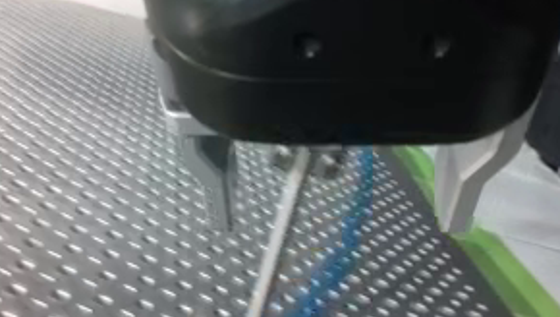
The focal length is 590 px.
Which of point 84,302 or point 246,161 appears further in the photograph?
point 246,161

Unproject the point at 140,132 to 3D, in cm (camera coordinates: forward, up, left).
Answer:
(48.9, 2.1, 11.5)

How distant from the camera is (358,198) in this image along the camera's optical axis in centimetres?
49.3

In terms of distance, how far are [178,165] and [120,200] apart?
7.6cm

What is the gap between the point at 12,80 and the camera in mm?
513

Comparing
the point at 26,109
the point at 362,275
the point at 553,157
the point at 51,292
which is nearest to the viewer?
the point at 51,292

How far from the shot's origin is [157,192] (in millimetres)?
407

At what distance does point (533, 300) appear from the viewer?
41.6 centimetres

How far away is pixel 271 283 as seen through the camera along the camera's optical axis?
26.5cm

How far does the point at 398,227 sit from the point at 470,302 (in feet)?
0.30

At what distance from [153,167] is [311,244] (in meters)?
0.13

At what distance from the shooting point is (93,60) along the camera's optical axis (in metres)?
0.62

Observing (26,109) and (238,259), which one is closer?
(238,259)

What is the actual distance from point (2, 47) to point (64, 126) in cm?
17.5

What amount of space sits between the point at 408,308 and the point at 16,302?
0.22 m

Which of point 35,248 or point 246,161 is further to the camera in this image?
point 246,161

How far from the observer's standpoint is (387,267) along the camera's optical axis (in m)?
0.40

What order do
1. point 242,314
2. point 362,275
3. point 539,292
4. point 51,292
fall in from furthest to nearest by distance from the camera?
1. point 539,292
2. point 362,275
3. point 242,314
4. point 51,292

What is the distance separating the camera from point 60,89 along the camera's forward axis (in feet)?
1.72

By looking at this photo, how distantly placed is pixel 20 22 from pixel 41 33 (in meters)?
0.04

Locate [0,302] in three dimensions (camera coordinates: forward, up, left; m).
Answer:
(0.273, -0.067, 0.129)

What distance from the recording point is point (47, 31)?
663 millimetres

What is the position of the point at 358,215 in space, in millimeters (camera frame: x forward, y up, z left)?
(463, -45, -62)
